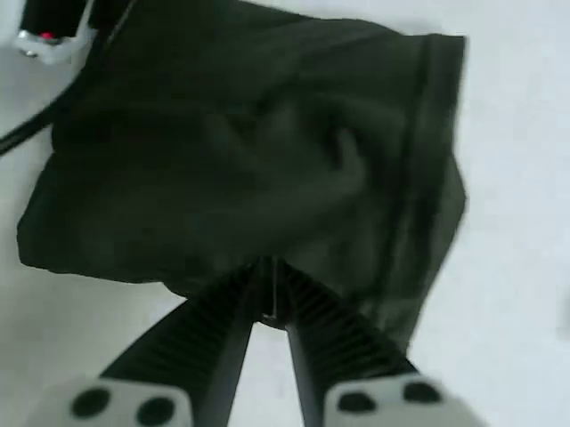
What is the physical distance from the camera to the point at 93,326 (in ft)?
0.644

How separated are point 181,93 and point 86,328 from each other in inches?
4.81

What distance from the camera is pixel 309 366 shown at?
8.5 centimetres

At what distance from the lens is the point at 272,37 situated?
0.193m

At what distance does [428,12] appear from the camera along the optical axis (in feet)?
0.657

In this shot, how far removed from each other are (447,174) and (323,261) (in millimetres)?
75

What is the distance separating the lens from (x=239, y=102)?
190 mm

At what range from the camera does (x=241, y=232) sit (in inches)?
7.37

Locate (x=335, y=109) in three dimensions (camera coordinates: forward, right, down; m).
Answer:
(0.193, 0.020, -0.050)

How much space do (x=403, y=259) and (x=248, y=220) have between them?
7.8 cm

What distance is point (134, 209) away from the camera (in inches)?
7.20

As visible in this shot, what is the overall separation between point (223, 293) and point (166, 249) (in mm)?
84

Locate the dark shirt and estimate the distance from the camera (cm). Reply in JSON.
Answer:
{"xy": [241, 151], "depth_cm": 18.7}

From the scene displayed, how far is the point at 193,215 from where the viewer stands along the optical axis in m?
0.185

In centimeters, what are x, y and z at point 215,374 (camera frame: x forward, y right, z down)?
(8.3, -1.6, 3.3)
